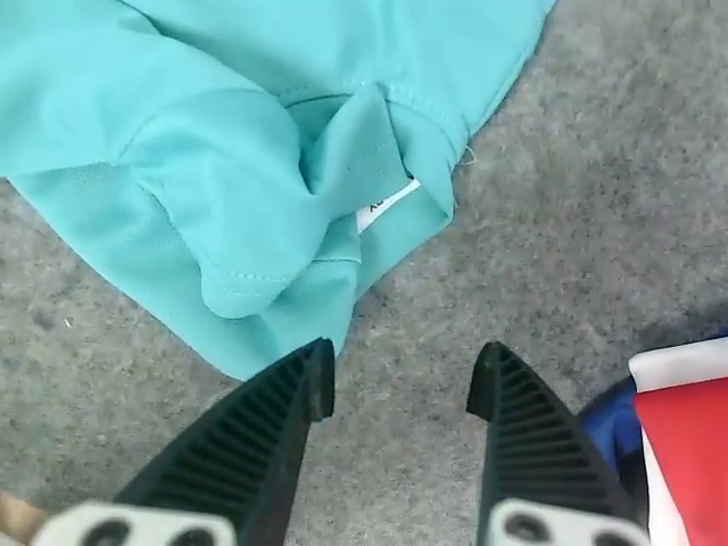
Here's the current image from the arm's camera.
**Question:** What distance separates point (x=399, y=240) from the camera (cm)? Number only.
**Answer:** 19.5

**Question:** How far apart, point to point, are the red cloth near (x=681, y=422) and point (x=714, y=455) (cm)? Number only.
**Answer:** 1.4

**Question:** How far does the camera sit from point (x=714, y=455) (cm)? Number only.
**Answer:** 17.1

